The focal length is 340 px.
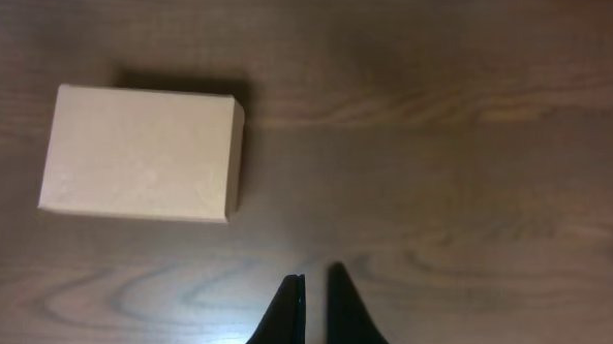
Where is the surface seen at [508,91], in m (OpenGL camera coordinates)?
(0.308, 0.123, -0.510)

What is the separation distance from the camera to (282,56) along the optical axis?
1.627ft

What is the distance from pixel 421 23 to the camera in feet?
1.691

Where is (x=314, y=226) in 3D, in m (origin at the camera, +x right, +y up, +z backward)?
(0.012, -0.076, -0.467)

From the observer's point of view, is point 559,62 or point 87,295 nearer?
point 87,295

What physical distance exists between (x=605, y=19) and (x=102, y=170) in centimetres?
76.0

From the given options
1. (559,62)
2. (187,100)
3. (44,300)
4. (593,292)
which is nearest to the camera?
(187,100)

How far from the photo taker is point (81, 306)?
43.7 cm

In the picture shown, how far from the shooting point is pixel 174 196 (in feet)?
1.193

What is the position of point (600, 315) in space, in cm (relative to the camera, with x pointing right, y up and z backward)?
(42.0, -20.6, -47.4)

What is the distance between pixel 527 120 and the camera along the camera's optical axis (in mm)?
506

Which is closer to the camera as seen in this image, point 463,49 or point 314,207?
point 314,207

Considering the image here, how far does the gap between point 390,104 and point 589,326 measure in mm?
425

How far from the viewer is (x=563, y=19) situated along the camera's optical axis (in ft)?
1.744

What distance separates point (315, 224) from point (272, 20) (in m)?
0.309

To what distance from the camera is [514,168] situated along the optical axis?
0.495 meters

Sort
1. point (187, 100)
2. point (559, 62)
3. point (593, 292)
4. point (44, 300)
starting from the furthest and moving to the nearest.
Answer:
point (559, 62) → point (593, 292) → point (44, 300) → point (187, 100)

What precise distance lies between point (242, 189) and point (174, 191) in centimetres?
11.7

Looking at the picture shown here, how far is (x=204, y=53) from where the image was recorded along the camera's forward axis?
0.489 metres

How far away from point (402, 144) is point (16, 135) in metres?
0.542

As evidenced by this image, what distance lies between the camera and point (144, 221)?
17.91 inches

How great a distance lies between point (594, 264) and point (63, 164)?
70.6 centimetres
